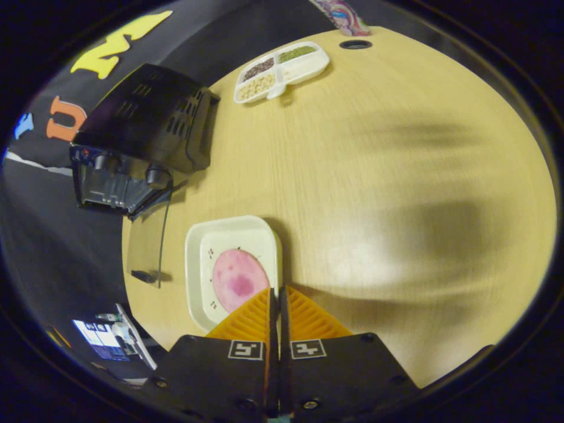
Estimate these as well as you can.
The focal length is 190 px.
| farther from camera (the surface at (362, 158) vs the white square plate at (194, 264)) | white square plate at (194, 264) |
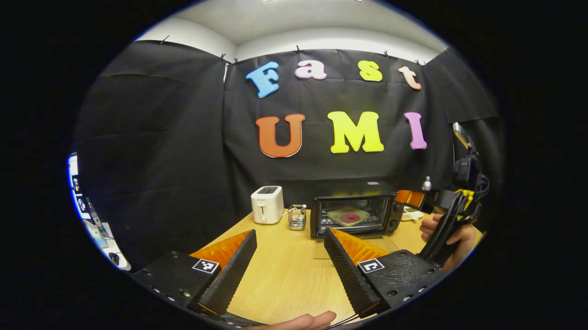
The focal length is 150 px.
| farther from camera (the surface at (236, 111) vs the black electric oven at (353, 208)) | surface at (236, 111) |
